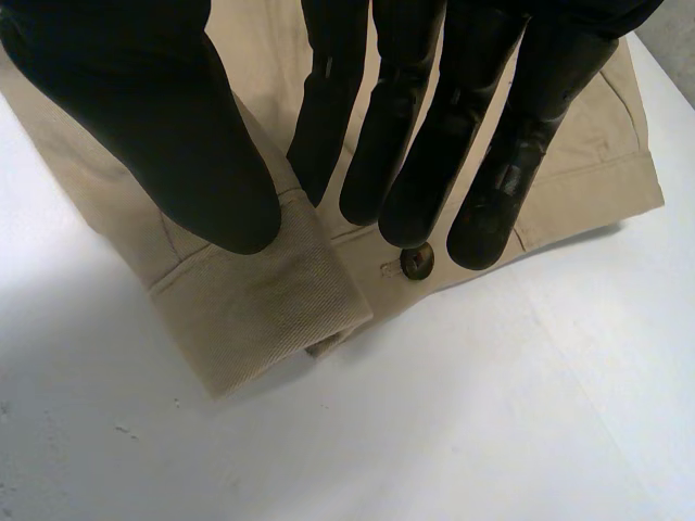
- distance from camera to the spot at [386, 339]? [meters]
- Maybe 0.183 meters.
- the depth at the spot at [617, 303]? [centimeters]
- Approximately 27.8 centimeters.
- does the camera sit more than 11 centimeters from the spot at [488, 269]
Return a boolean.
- True
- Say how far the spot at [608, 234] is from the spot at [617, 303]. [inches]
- Somewhere around 2.3 inches.
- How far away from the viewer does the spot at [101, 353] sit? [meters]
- 0.133 meters from the camera.
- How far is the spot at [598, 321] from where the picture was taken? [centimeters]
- 26.0 centimeters from the camera.
